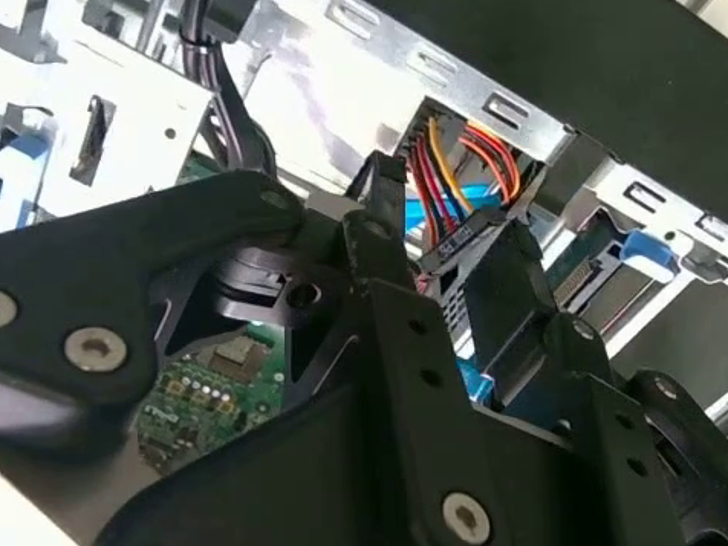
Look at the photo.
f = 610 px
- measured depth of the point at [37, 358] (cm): 6
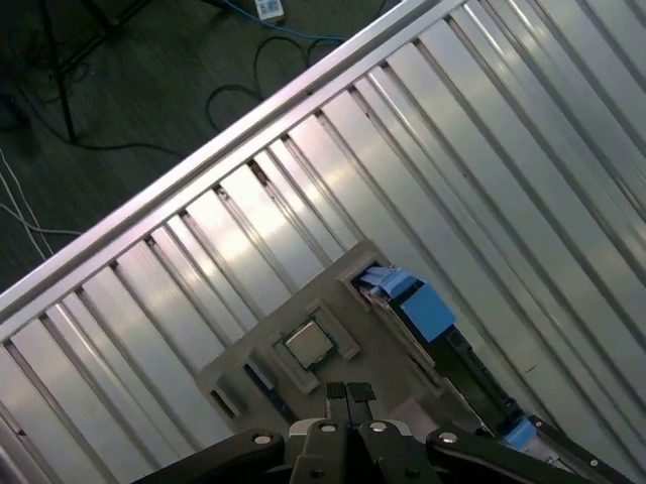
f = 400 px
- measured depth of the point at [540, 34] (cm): 39
